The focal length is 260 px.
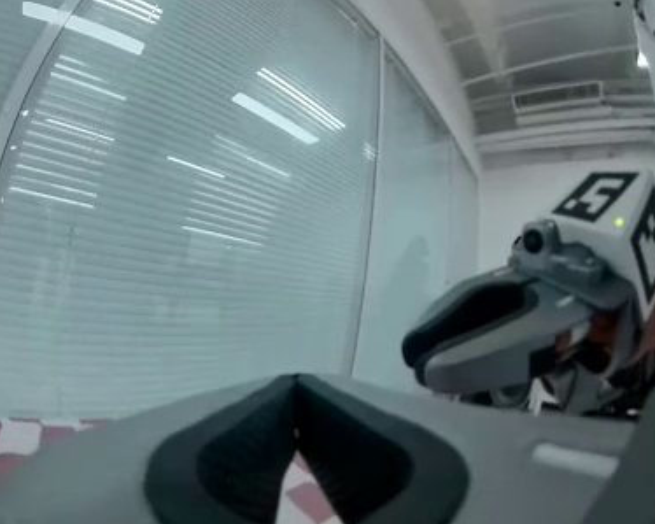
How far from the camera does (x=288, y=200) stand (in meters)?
0.768

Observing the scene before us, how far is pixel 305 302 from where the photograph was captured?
837 mm

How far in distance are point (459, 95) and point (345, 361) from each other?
2.741 metres

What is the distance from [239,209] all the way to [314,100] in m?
0.508

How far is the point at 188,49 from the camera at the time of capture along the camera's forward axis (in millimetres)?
487

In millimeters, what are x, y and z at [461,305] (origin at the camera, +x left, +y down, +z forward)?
(-96, 32, 184)

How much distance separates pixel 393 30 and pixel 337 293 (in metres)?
1.553

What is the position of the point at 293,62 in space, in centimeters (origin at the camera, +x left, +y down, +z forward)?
(9.7, -67.6, 75.5)

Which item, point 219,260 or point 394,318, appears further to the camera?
point 394,318

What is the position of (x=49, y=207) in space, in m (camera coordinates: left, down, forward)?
(0.496, -0.094, 0.318)

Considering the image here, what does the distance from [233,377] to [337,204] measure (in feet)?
2.158

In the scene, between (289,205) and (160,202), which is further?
(289,205)

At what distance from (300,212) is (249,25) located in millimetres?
620

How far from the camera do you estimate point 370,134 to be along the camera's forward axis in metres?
1.094

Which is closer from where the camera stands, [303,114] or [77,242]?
[77,242]

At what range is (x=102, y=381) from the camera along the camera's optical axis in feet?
1.303

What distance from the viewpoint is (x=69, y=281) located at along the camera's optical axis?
355 mm

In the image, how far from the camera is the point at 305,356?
0.847m

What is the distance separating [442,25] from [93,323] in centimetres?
331.4

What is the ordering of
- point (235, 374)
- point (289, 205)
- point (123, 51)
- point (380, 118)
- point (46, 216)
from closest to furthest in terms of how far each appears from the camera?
point (46, 216), point (123, 51), point (235, 374), point (289, 205), point (380, 118)

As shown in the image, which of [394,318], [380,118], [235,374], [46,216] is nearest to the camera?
[46,216]

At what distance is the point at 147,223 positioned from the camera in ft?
1.541

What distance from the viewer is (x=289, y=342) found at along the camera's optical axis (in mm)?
791
